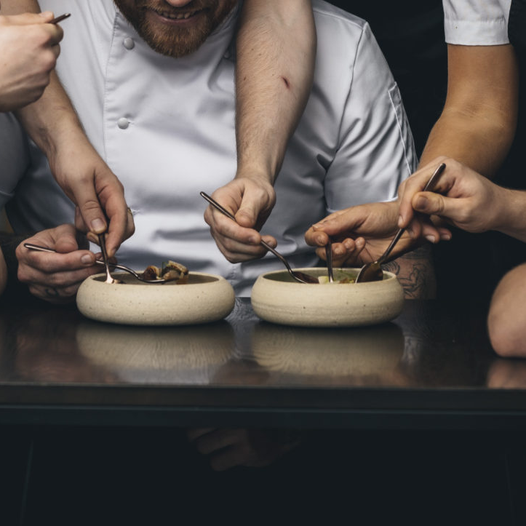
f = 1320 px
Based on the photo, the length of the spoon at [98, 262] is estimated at 0.18 metres.
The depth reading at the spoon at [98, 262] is 1.59 metres.
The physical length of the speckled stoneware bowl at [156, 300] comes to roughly 0.17 metres.
